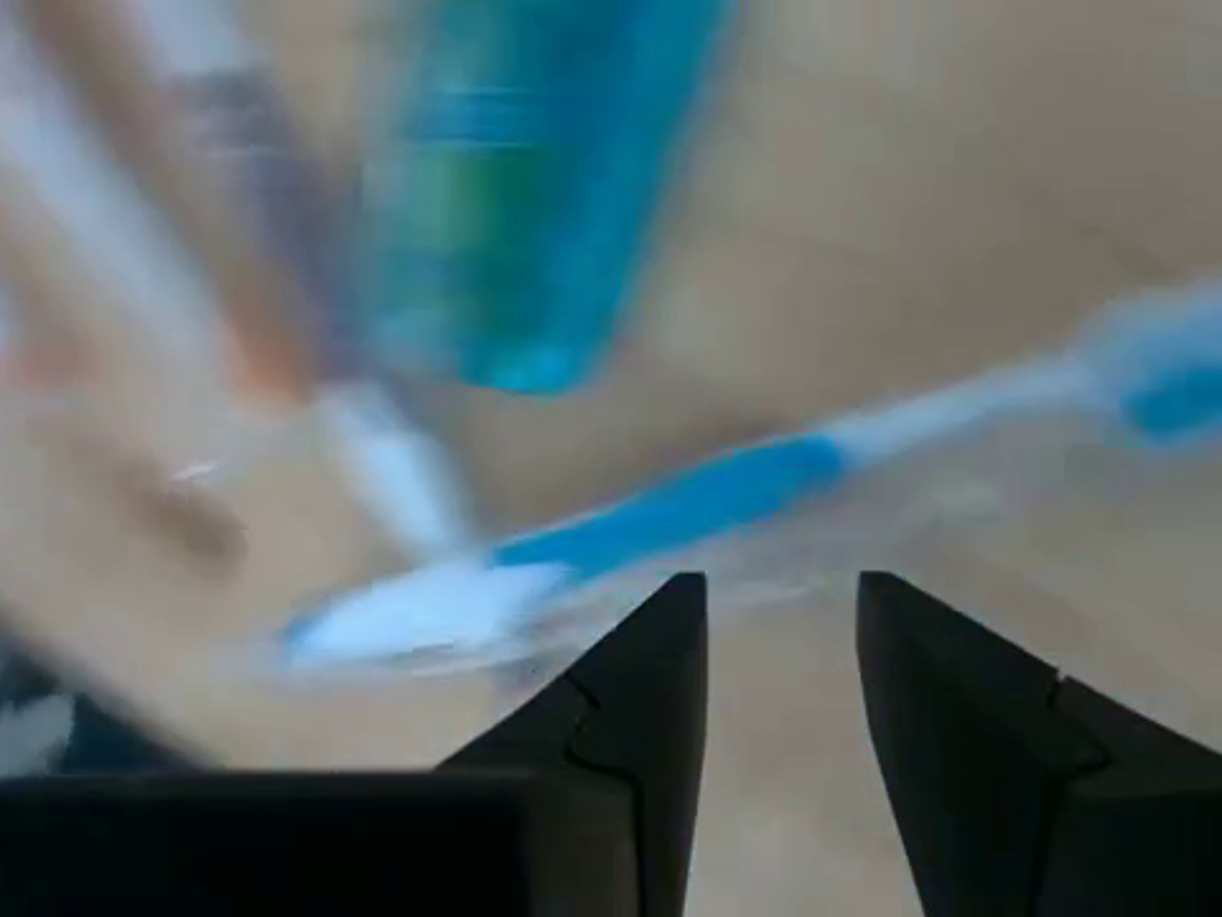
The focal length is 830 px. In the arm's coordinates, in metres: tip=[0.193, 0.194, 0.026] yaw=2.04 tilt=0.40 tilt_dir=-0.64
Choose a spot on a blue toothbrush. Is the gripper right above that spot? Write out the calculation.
Blue toothbrush: at (754, 485)
Spot straight below the gripper: (829, 496)
Offset right in the image ≈ -0.013 m
Offset up in the image ≈ 0.000 m
Image right, in the arm's axes = (cos(yaw), sin(yaw)) = (cos(2.04), sin(2.04)) = (-0.452, 0.892)
Image up, in the arm's axes = (-sin(yaw), cos(yaw)) = (-0.892, -0.452)
Move = offset right × image right + offset up × image up = -0.013 × (-0.452, 0.892) + 0.000 × (-0.892, -0.452) = (0.006, -0.012) m
Target = tip + move = (0.193, 0.194) + (0.006, -0.012) = (0.199, 0.182) m
Distance to move = √(0.006² + (-0.012)²) = 0.013 m
Lined up (within 0.02 m)? 0.013 < 0.02, so yes
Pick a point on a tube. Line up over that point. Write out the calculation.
Tube: at (533, 207)
Spot straight below the gripper: (829, 496)
Offset right in the image ≈ -0.048 m
Offset up in the image ≈ 0.041 m
Image right, in the arm's axes = (cos(yaw), sin(yaw)) = (cos(2.04), sin(2.04)) = (-0.452, 0.892)
Image up, in the arm's axes = (-sin(yaw), cos(yaw)) = (-0.892, -0.452)
Move = offset right × image right + offset up × image up = -0.048 × (-0.452, 0.892) + 0.041 × (-0.892, -0.452) = (-0.015, -0.061) m
Target = tip + move = (0.193, 0.194) + (-0.015, -0.061) = (0.178, 0.133) m
Distance to move = √((-0.015)² + (-0.061)²) = 0.063 m
Lined up before moving (within 0.02 m)? 0.063 ≥ 0.02, so no
